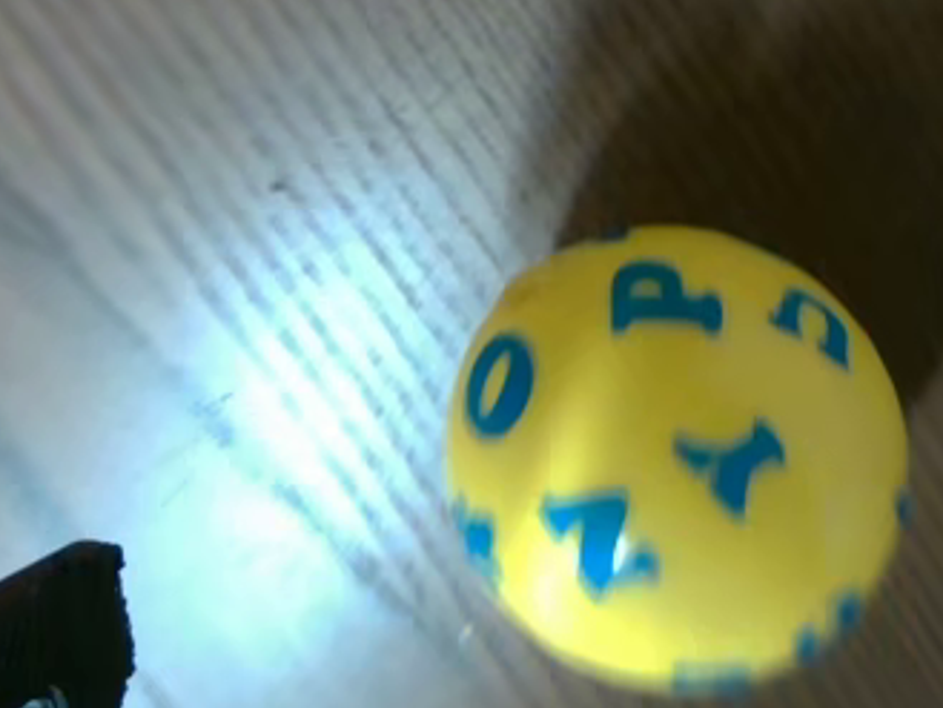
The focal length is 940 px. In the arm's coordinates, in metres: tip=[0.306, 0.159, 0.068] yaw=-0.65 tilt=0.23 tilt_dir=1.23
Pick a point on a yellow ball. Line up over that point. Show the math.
Yellow ball: at (680, 428)
Going straight down, the gripper lands at: (562, 517)
Gap right in the picture ≈ 0.014 m
Gap up in the picture ≈ 0.012 m
Picture right, in the arm's axes = (cos(yaw), sin(yaw)) = (cos(-0.65), sin(-0.65)) = (0.796, -0.605)
Picture up, in the arm's axes = (-sin(yaw), cos(yaw)) = (0.605, 0.796)
Move = gap right · picture right + gap up · picture up = 0.014 · (0.796, -0.605) + 0.012 · (0.605, 0.796) = (0.018, 0.001) m
Target = tip + move = (0.306, 0.159) + (0.018, 0.001) = (0.324, 0.160) m
Distance to move = √(0.018² + 0.001²) = 0.018 m
Lined up to begin with (within 0.02 m)? 0.018 < 0.02, so yes
